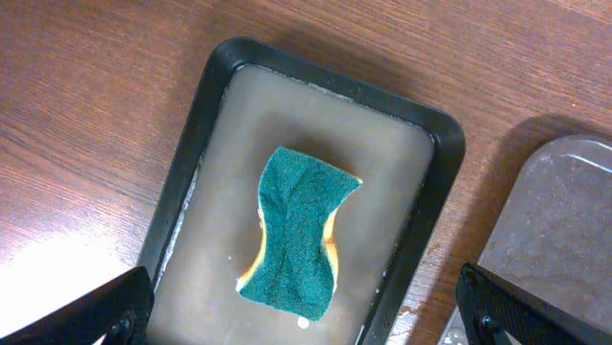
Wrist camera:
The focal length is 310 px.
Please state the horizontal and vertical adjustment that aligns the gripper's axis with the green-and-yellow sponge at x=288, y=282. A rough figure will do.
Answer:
The sideways and vertical offset from the gripper's axis to the green-and-yellow sponge at x=288, y=282 is 0.01 m left and 0.10 m down.
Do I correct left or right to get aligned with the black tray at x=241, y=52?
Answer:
The black tray at x=241, y=52 is positioned to the gripper's left.
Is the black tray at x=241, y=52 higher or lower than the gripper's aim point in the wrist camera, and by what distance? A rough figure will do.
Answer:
Looking through the wrist camera, the vertical separation between the gripper's forward line and the black tray at x=241, y=52 is 0.05 m up.
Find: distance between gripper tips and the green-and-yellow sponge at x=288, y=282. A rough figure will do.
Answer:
The distance separating the green-and-yellow sponge at x=288, y=282 from the fingertips is 0.14 m.
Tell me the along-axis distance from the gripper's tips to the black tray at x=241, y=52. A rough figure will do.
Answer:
Measured along the approach axis, the fingertips are short of the black tray at x=241, y=52 by 0.17 m.
